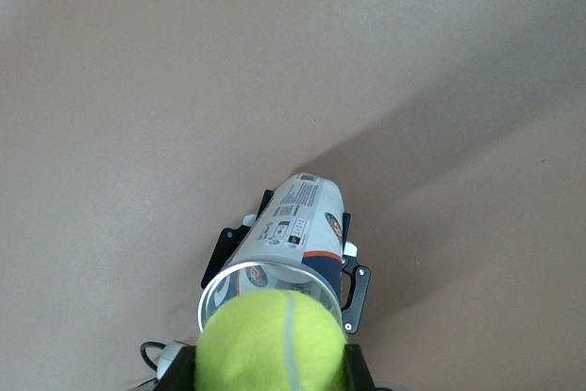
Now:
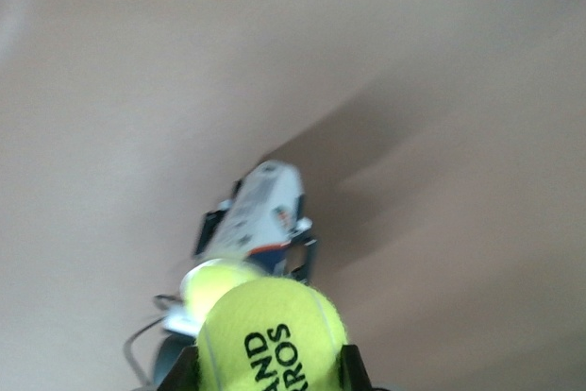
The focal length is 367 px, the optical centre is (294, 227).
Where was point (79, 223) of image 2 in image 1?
[55, 252]
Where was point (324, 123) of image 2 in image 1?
[373, 129]
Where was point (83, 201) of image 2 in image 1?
[64, 224]
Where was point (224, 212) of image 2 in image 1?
[249, 227]
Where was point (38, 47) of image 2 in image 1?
[37, 28]
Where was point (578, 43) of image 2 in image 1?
out of view
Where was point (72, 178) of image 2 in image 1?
[54, 194]
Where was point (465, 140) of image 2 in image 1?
[544, 154]
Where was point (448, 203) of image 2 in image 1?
[520, 236]
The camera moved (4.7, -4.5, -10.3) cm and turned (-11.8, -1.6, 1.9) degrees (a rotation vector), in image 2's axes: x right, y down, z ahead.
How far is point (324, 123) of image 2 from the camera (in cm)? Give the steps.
Match in image 1: (373, 129)
Lens distortion: small
Without the rotation = (373, 129) rotated by (11.8, 1.6, -1.9) degrees = (386, 38)
Parallax in y = 38 - 123 = -85 px
Pixels from centre = 38 - 227 = -189 px
Depth = (focal length * move down - pixels from centre * move ahead) / parallax = (367 * (-4.5) - (-189) * (-10.3)) / (-85) = (-1651.5 - 1946.7) / (-85) = -3598.2 / (-85) = 42.3 cm
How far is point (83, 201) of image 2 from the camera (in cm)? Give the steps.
Match in image 1: (64, 224)
Lens distortion: small
Without the rotation = (64, 224) rotated by (11.8, 1.6, -1.9) degrees = (72, 156)
Parallax in y = 156 - 201 = -45 px
Pixels from centre = 156 - 227 = -71 px
Depth = (focal length * move down - pixels from centre * move ahead) / parallax = (367 * (-4.5) - (-71) * (-10.3)) / (-45) = (-1651.5 - 731.3) / (-45) = -2382.8 / (-45) = 53.0 cm
